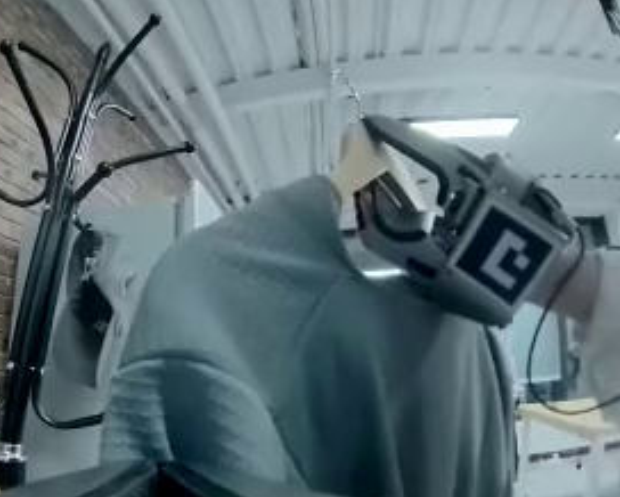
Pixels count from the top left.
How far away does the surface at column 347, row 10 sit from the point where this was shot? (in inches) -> 75.5
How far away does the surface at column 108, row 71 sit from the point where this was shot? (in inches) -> 20.9
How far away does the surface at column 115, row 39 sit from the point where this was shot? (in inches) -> 50.2
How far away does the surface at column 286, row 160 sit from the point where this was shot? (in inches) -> 132.0
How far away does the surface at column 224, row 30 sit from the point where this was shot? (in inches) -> 73.5
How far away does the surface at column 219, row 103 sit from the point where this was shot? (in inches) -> 77.0
